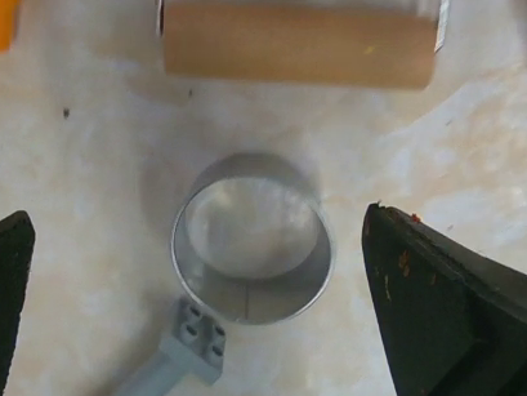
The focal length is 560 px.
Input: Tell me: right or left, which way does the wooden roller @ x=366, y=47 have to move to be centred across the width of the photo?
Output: left
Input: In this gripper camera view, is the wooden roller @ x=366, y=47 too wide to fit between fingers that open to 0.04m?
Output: No.
